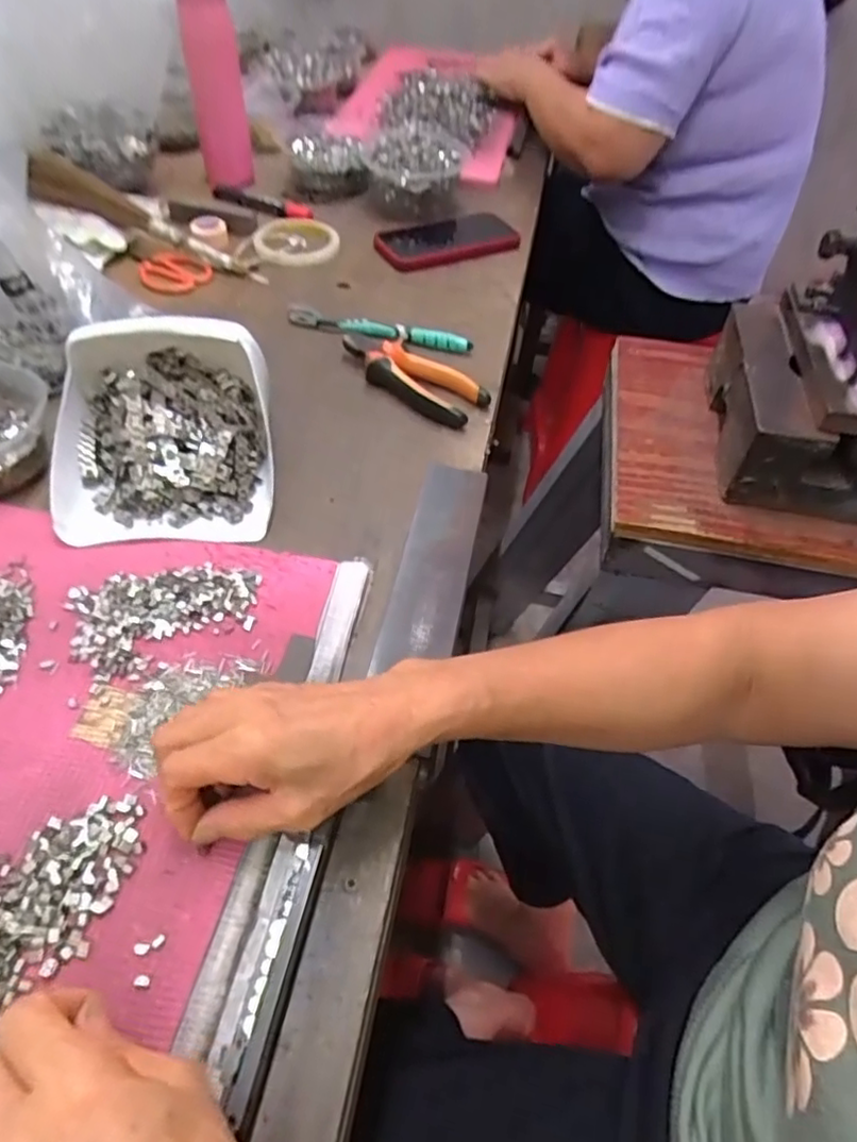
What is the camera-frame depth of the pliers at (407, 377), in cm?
62.5
